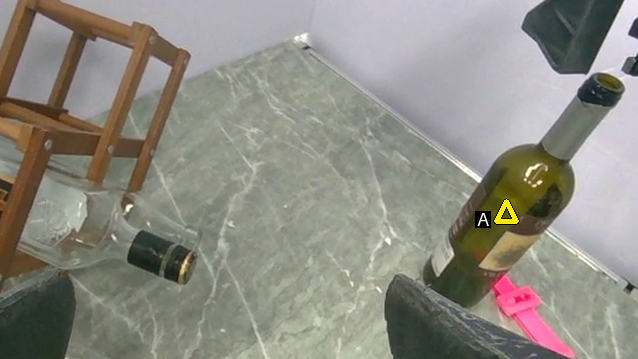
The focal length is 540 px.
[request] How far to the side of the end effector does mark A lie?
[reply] 24.1 cm right.
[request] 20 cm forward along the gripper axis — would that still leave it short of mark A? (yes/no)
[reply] yes
